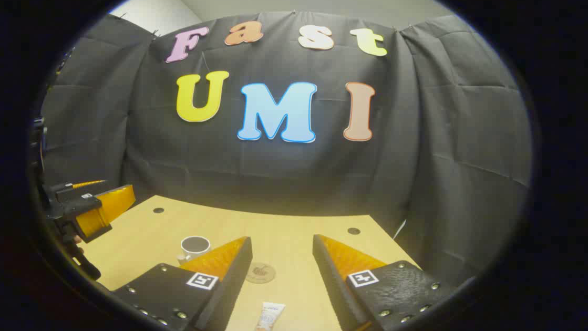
what is distance of the round brown coaster to the camera 377 mm
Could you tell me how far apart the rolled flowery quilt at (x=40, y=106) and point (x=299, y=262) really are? not in view
